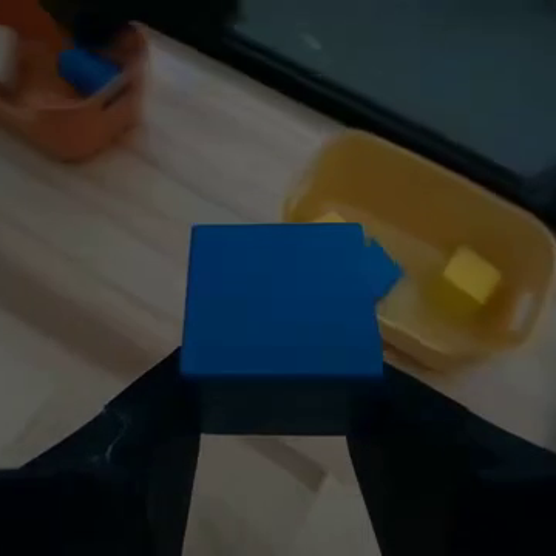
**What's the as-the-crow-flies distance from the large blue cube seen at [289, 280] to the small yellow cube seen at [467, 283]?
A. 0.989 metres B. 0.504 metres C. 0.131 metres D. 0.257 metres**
D

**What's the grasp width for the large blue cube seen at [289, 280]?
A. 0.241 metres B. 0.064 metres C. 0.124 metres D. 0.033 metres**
D

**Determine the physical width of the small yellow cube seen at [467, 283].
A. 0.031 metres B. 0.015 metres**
A

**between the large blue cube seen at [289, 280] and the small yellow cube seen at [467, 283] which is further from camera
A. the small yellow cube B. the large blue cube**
A

